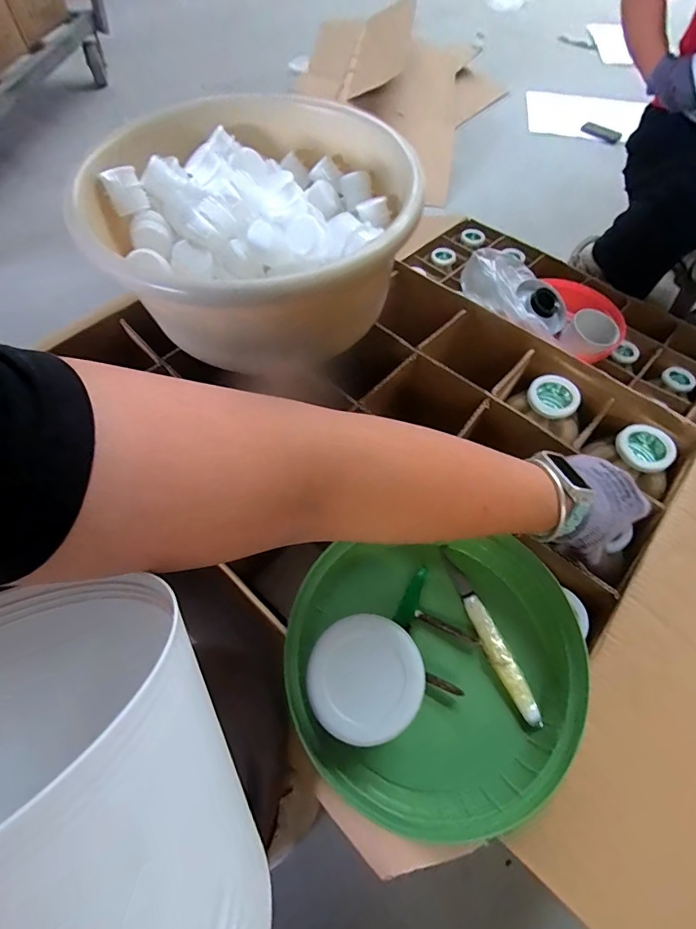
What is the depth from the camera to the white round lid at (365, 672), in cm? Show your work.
Opposite edges: (365, 613), (365, 747)
Real size across the line of sight ≈ 9.5 cm
Size in the image = 747 - 613 = 134 px
Focal length ≈ 420 px
Depth = focal length * real size / size in the image = 420 * 9.5 / 134 = 29.8 cm
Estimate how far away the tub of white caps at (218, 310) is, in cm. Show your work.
Opposite edges: (66, 210), (423, 210)
Real size across the line of sight ≈ 41.9 cm
Size in the image = 423 - 66 = 357 px
Depth = focal length * real size / size in the image = 420 * 41.9 / 357 = 49.3 cm
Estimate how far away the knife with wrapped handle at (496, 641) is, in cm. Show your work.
Opposite edges: (443, 551), (539, 728)
Real size across the line of sight ≈ 17.7 cm
Size in the image = sqrt((539 - 443)^2 + (728 - 551)^2) = 201 px
Depth = focal length * real size / size in the image = 420 * 17.7 / 201 = 37.0 cm
